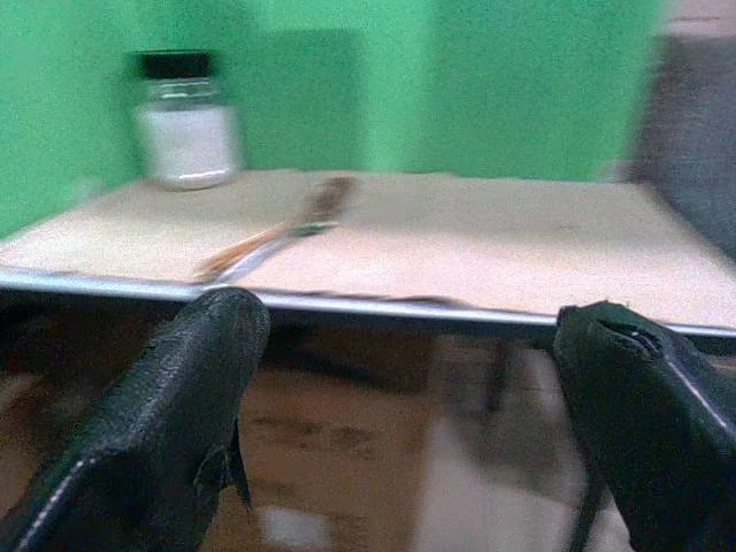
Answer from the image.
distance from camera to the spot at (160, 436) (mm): 60
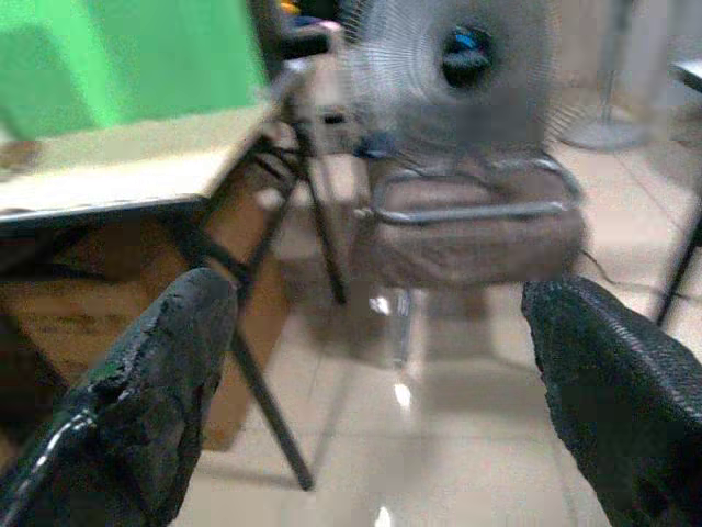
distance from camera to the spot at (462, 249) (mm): 787
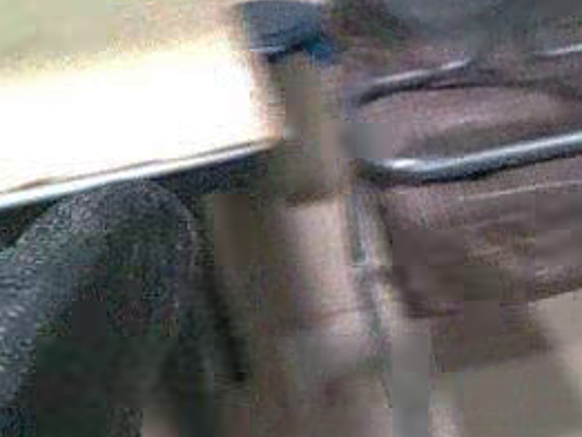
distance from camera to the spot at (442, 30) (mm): 937
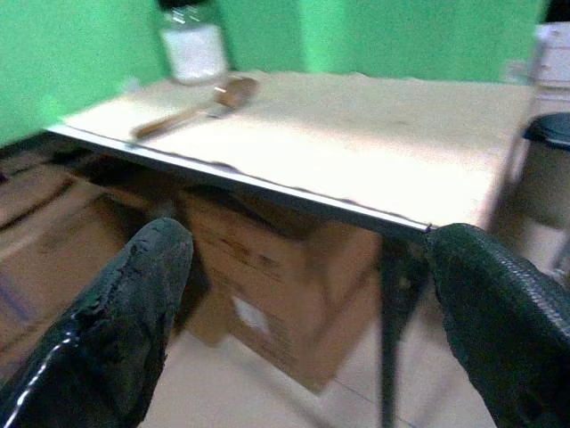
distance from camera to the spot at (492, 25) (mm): 427
